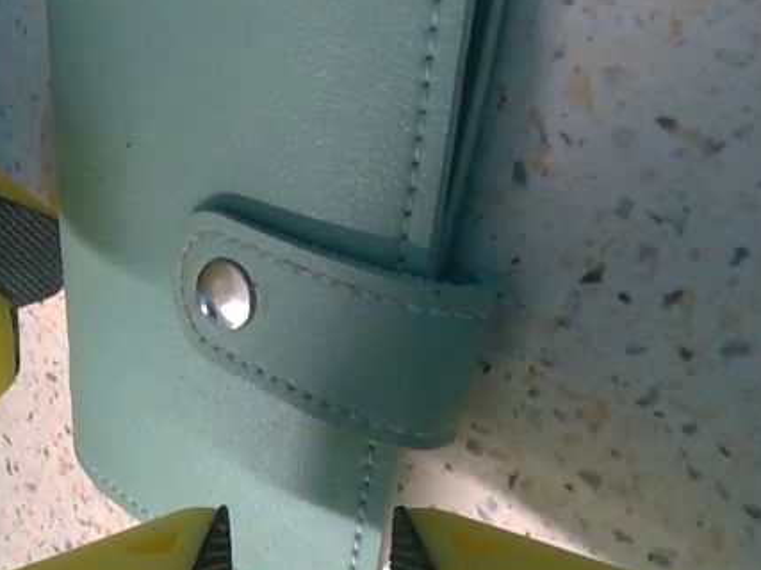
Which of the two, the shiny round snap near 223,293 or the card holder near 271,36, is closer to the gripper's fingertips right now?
shiny round snap
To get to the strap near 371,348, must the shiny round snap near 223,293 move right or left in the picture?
right
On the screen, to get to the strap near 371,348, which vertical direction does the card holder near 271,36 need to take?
down
